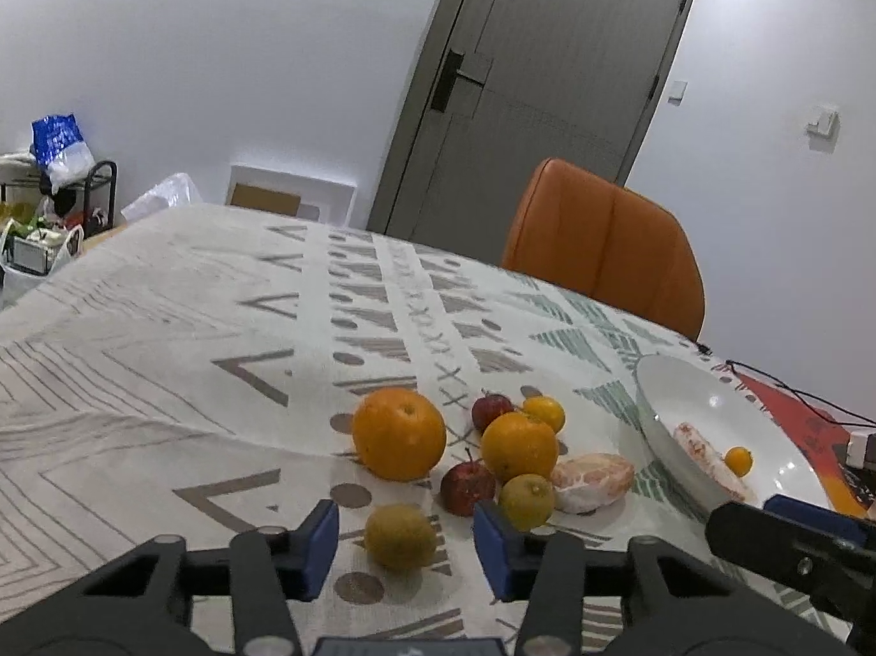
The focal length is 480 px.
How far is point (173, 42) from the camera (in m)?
1.15
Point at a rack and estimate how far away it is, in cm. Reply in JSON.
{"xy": [99, 177], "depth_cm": 131.9}
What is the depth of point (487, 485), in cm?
20.8
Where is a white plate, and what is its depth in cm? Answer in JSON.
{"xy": [674, 390], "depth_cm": 35.3}
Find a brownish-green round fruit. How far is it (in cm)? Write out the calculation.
Position in the image: (397, 531)
Opposite edges: (364, 538), (436, 538)
Apparent size = 436 - 364 = 72 px
Real size ~ 2.7 cm
Depth = focal length * real size / apparent size = 480 * 2.7 / 72 = 18.0 cm
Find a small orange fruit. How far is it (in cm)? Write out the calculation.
Position in the image: (397, 428)
Opposite edges: (351, 434), (445, 434)
Apparent size = 445 - 351 = 94 px
Real size ~ 4.1 cm
Depth = focal length * real size / apparent size = 480 * 4.1 / 94 = 20.9 cm
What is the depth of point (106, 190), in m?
1.39
